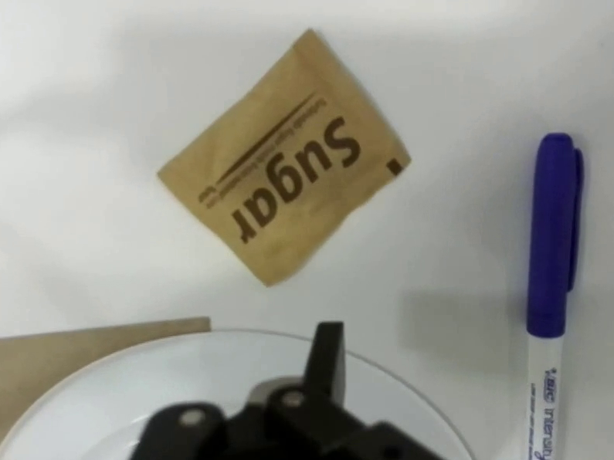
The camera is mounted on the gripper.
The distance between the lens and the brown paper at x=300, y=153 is 17 centimeters.
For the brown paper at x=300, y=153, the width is 6 centimeters.
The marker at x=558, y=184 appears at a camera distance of 17 centimeters.
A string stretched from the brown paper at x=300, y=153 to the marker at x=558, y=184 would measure 8 centimeters.
